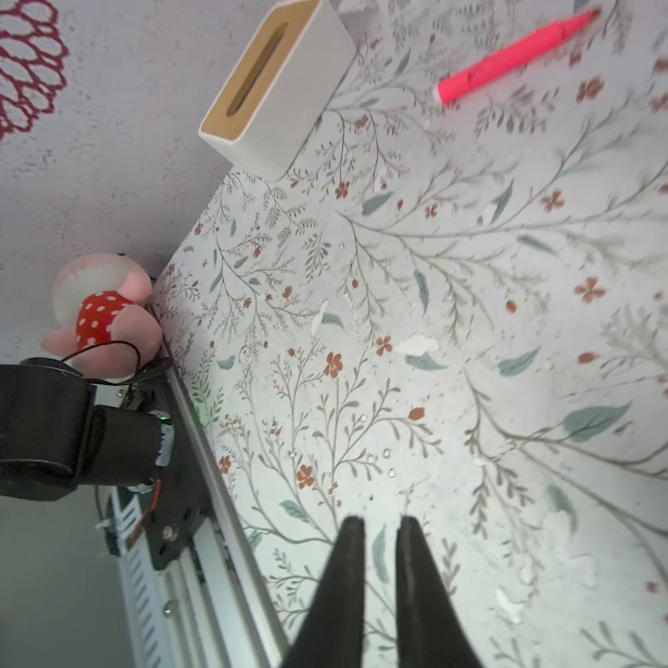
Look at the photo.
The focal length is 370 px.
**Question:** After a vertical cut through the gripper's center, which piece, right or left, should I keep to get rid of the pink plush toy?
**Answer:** right

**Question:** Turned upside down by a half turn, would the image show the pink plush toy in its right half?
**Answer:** yes

